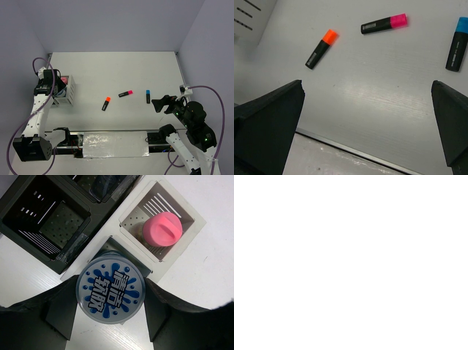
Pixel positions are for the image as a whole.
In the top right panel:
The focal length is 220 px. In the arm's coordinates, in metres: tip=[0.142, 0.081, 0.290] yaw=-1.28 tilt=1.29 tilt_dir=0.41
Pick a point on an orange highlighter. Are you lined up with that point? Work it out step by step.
Orange highlighter: at (319, 48)
Where the gripper would land, going straight down: (435, 125)
Gap right in the picture ≈ -0.250 m
Gap up in the picture ≈ 0.181 m
Picture right, in the arm's axes = (cos(yaw), sin(yaw)) = (cos(-1.28), sin(-1.28)) = (0.287, -0.958)
Picture up, in the arm's axes = (-sin(yaw), cos(yaw)) = (0.958, 0.287)
Move = gap right × picture right + gap up × picture up = -0.250 × (0.287, -0.958) + 0.181 × (0.958, 0.287) = (0.102, 0.291) m
New position = tip + move = (0.142, 0.081) + (0.102, 0.291) = (0.244, 0.372) m
Distance to move = √(0.102² + 0.291²) = 0.308 m
Lined up (within 0.02 m)? 0.308 ≥ 0.02, so no
